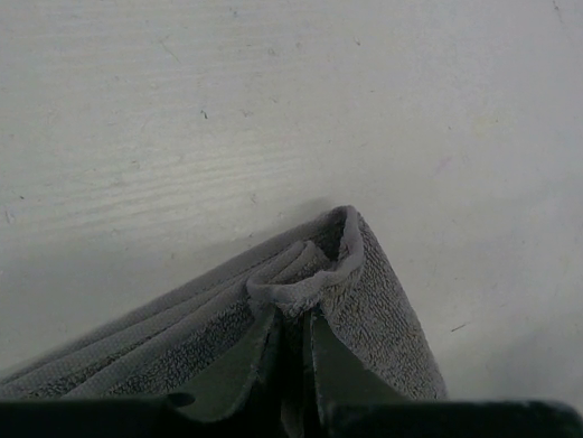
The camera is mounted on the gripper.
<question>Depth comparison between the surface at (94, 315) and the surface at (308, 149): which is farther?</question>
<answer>the surface at (308, 149)</answer>
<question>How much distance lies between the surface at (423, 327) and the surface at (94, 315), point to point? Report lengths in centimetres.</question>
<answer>14.5 cm</answer>
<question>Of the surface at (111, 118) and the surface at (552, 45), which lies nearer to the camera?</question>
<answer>the surface at (111, 118)</answer>
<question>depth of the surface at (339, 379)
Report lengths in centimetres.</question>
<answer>8.2 cm</answer>
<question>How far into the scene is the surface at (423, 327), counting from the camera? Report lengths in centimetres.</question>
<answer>20.8 cm</answer>
